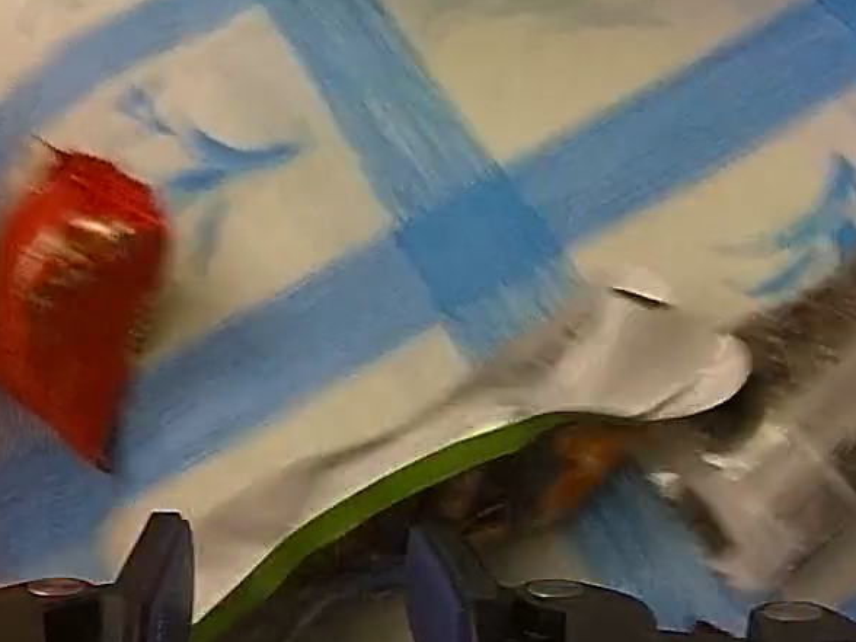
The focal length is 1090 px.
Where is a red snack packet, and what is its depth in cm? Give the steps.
Location: (83, 242)
Edges: (35, 413), (108, 161)
Span in pixels = √((108 − 35)² + (413 − 161)²) = 262 px
Physical span ≈ 5.4 cm
Depth = focal length × physical span / span in pixels = 1090 × 5.4 / 262 = 22.5 cm
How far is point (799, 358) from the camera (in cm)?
16.3
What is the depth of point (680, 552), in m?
0.174
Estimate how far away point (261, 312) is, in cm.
23.6
